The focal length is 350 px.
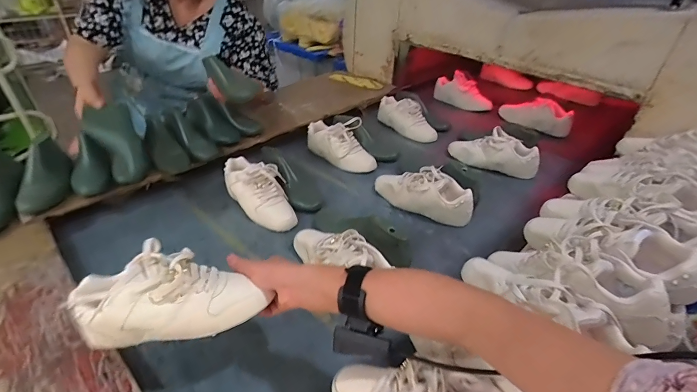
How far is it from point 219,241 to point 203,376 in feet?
1.060

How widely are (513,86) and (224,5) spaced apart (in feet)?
5.656

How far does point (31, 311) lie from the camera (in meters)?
0.582

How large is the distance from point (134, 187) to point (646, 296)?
1013mm

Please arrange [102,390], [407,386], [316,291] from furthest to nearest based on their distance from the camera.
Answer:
[102,390]
[316,291]
[407,386]

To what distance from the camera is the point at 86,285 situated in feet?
1.500

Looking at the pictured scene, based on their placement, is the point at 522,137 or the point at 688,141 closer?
the point at 688,141

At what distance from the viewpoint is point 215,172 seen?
100.4 cm

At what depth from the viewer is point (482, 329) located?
31.8 centimetres

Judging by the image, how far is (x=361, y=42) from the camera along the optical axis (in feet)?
5.455

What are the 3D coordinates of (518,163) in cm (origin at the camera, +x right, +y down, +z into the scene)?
(51.5, -9.8, 107.7)

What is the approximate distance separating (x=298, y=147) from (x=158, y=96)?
0.569m

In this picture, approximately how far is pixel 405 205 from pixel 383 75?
3.223 ft

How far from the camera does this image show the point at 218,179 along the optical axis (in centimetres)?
98.4

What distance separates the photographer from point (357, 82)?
1647 millimetres

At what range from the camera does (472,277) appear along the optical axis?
1.835 ft

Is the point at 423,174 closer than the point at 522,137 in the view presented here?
Yes

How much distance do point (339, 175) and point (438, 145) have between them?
0.398 meters

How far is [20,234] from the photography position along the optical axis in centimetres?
74.3

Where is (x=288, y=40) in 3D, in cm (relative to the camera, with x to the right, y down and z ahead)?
(-37.1, -95.6, 218.6)

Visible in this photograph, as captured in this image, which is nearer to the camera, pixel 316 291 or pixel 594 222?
pixel 316 291

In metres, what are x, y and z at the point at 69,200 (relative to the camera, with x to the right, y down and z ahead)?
(-0.650, 0.010, 0.827)

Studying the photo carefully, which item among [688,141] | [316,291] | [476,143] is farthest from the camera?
[476,143]
